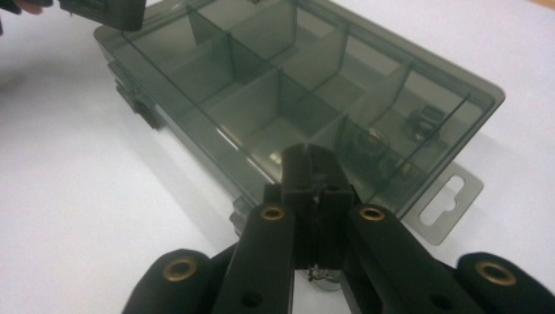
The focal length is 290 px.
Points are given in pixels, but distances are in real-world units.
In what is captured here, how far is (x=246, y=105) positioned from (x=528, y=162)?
0.575ft

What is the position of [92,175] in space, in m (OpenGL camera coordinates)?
(-0.115, -0.012, -0.176)

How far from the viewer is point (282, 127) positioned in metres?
0.19

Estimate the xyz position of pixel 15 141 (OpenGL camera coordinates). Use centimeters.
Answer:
(-17.7, 1.0, -19.1)

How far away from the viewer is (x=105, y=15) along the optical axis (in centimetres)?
15.7

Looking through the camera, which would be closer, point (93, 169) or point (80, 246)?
point (80, 246)

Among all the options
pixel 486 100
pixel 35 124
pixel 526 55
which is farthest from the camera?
pixel 526 55

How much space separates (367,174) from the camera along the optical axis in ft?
0.54

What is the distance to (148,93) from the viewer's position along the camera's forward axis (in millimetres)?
158

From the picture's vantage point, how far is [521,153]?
177 millimetres

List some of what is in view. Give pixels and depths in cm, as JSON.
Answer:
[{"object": "box", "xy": [295, 84], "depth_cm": 16.0}]

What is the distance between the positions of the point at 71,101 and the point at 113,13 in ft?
0.29

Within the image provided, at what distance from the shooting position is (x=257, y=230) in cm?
6.5

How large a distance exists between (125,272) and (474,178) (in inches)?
7.04

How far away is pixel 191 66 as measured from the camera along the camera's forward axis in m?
0.18

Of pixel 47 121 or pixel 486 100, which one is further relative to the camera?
pixel 47 121

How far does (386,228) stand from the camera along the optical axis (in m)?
0.07

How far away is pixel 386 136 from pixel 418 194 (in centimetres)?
7.0
